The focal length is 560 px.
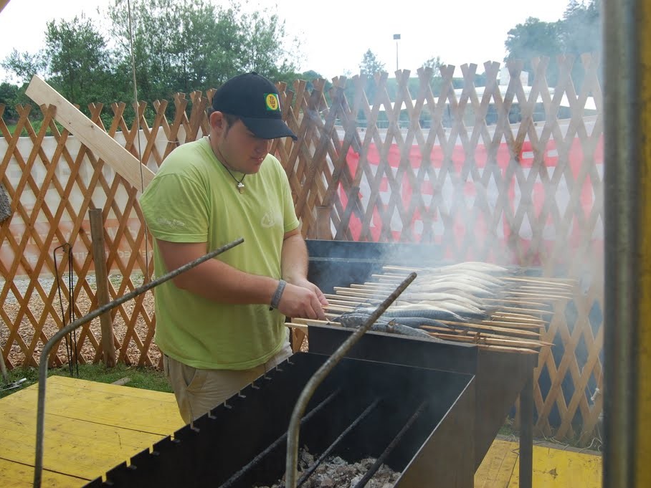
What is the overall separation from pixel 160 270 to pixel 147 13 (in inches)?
1003

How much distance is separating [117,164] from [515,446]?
3.61 m

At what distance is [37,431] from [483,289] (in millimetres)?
1843

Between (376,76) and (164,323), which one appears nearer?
(164,323)

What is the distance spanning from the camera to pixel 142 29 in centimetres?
2399

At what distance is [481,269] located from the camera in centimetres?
256

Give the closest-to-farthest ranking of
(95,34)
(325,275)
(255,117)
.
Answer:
1. (255,117)
2. (325,275)
3. (95,34)

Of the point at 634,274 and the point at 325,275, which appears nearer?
the point at 634,274

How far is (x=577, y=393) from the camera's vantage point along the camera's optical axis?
3693mm

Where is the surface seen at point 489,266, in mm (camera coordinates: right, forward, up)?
(768, 2622, -108)

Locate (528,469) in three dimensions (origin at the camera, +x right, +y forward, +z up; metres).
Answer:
(0.91, 2.51, -1.01)

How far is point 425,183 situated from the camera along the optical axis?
13.2 feet

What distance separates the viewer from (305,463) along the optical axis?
5.44 ft

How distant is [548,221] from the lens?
3.69 m

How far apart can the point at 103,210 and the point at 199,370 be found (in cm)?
316

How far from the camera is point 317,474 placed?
1.60 meters

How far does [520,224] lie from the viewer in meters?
3.76

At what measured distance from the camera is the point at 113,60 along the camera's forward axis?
73.6 feet

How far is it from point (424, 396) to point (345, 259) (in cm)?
139

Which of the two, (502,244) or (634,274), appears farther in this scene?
(502,244)

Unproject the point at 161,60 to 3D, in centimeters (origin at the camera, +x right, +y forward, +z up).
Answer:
(-702, 2383, 786)

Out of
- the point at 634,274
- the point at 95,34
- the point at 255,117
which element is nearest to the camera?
the point at 634,274

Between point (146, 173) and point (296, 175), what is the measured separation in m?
1.19
